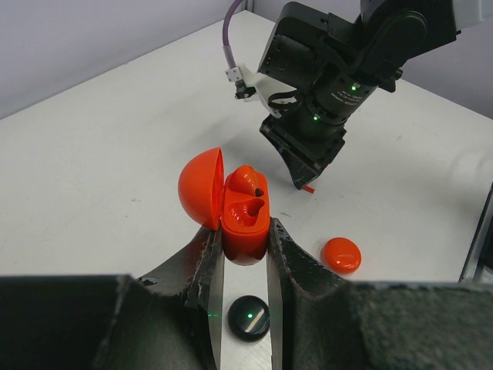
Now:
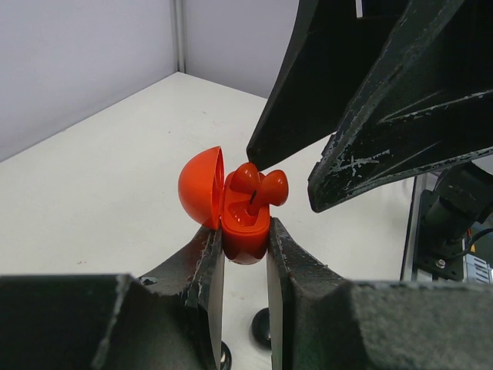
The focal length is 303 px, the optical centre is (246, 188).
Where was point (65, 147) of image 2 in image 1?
[126, 81]
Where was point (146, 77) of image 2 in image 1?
[212, 13]
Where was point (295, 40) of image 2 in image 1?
moved
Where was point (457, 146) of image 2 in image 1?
moved
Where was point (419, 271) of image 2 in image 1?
[485, 269]
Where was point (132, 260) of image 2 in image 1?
hidden
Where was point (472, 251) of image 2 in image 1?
out of view
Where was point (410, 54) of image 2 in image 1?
moved
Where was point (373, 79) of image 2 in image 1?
moved
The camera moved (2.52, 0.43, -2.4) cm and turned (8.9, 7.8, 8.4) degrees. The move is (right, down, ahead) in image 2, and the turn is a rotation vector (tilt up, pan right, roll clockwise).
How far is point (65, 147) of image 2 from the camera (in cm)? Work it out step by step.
Match in image 1: (126, 81)
Lens distortion: small
Without the rotation = (126, 81) rotated by (-8.9, -7.8, -8.4) degrees = (69, 148)
Disparity in x = 69 - 65 = 4 px, too small to triangulate
Depth ≈ 59.8 cm
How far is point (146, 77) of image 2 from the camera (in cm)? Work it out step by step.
Match in image 1: (212, 13)
Lens distortion: small
Without the rotation = (212, 13) rotated by (-8.9, -7.8, -8.4) degrees = (152, 76)
Disparity in x = 152 - 146 = 6 px, too small to triangulate
Depth ≈ 83.6 cm
